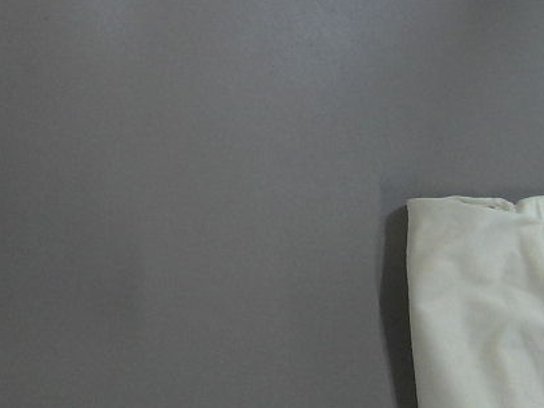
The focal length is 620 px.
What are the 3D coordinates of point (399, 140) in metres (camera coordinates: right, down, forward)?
(0.067, -0.033, 0.324)

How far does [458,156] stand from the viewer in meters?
0.334

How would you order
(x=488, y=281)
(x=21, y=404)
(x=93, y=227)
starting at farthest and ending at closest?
(x=488, y=281) → (x=93, y=227) → (x=21, y=404)

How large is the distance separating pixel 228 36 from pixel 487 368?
0.663 ft

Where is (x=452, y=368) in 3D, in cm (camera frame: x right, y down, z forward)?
(8.2, 7.5, 28.8)

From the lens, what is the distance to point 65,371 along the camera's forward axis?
0.240 m

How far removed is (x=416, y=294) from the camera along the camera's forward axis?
29.3 cm

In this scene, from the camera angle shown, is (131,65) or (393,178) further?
(393,178)

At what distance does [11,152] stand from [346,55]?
0.176m

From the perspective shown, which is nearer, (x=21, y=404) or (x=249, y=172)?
(x=21, y=404)

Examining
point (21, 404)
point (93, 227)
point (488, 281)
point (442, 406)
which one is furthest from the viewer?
point (488, 281)

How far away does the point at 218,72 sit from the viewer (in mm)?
300

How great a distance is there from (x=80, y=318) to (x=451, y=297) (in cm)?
17.1

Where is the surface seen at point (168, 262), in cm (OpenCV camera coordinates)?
(-4.4, 2.5, 26.5)

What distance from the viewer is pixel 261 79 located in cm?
30.7

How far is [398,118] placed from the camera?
0.328 meters

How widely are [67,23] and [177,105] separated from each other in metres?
0.064

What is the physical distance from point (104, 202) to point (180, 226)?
0.034 m

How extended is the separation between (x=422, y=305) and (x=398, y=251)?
0.028 m

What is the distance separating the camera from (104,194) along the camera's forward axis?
26.4cm

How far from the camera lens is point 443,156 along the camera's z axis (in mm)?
331

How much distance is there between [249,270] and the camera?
276 millimetres

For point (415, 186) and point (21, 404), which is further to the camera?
point (415, 186)
